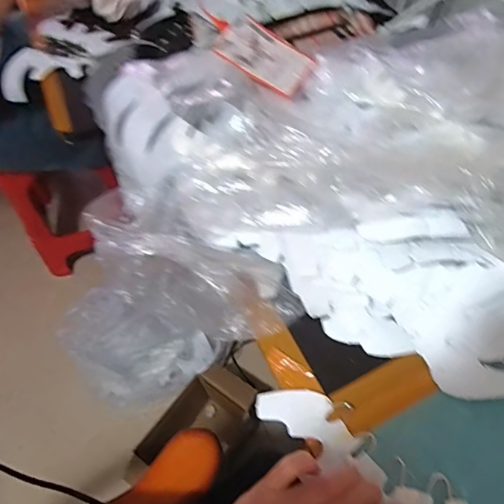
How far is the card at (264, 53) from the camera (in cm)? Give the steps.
Edges: (223, 29), (303, 82)
Actual size ≈ 11.3 cm
Size in the image = √((303 - 223)² + (82 - 29)²) = 96 px
Focal length ≈ 430 px
Distance from the camera = focal length × actual size / size in the image = 430 × 11.3 / 96 = 50.6 cm
